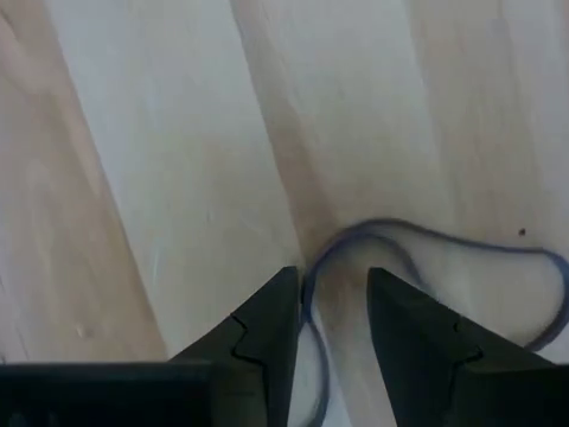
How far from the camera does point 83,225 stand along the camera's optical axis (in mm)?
102

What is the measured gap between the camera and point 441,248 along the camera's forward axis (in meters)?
0.112

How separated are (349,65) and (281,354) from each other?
0.077 m

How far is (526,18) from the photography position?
108 mm

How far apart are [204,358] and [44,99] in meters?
0.080

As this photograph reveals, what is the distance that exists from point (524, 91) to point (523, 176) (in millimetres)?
25

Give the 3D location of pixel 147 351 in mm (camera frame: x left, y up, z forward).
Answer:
(38, -38, 106)

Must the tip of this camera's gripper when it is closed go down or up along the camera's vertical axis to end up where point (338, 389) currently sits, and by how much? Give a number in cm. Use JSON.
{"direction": "down", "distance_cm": 3.2}

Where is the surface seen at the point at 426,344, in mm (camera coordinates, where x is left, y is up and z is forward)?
(-25, -23, 67)

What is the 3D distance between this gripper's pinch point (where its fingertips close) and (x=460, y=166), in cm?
5.0

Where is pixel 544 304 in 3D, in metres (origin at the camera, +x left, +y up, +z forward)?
(-0.083, -0.029, 0.118)

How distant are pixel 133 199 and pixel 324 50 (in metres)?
0.065

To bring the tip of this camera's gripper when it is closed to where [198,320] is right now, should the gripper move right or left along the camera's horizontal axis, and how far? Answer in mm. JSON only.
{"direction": "left", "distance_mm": 38}

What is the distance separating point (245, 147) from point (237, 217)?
0.019 m

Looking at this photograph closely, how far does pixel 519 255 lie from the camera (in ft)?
0.378

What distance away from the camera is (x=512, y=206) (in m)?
0.113

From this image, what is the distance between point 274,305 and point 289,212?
0.033m

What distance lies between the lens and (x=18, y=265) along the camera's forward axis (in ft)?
0.331

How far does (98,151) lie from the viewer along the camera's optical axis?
100 millimetres

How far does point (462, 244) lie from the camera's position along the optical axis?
4.44 inches

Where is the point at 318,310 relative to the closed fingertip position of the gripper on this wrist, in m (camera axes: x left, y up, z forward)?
(0.005, -0.008, 0.001)

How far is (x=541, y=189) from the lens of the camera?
0.373 feet
